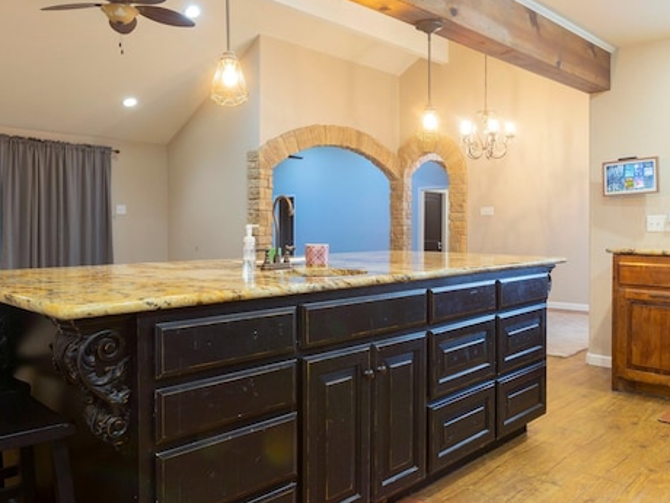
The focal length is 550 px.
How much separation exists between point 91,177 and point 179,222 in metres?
1.25

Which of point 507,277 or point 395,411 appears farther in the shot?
point 507,277

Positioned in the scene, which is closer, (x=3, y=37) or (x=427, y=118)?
(x=427, y=118)

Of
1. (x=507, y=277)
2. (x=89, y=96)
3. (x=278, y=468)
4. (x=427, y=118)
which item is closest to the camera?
(x=278, y=468)

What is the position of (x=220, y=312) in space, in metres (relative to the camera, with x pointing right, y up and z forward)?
(-0.31, -0.16, 1.52)

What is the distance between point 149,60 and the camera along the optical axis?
6.23 m

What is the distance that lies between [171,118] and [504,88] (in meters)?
4.45

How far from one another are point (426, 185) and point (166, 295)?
8.45 m

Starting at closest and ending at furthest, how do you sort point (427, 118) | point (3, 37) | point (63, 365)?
point (63, 365) → point (427, 118) → point (3, 37)

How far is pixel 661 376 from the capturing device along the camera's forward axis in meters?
3.19

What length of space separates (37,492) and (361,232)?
7.51m

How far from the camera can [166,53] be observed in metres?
6.16

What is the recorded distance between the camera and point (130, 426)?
4.61 ft

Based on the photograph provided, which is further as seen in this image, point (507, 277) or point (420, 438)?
point (507, 277)

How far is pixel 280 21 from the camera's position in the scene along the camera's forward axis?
6.01 meters

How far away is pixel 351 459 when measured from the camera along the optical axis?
1.87 m

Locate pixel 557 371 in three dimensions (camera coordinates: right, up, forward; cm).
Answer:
(165, -88, 397)

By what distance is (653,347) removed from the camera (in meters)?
3.23

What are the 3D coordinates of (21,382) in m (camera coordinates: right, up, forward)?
(-1.01, -0.42, 1.87)

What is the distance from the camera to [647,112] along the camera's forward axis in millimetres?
3679

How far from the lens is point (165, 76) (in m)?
6.56

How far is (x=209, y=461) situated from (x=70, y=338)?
483 mm

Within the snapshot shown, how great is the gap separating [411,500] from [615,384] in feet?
6.57
